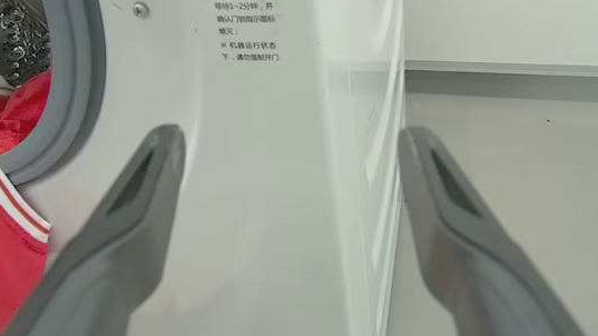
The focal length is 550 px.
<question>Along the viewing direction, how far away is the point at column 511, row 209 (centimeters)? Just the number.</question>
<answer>80.0</answer>
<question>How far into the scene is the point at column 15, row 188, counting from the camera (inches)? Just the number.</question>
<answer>15.9</answer>
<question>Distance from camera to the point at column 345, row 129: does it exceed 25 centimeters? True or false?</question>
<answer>True</answer>
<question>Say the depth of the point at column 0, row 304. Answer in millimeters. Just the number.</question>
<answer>395</answer>
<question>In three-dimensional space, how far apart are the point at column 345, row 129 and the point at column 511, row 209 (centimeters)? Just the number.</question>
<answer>55.8</answer>
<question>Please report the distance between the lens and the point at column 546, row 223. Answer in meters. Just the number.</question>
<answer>0.774</answer>
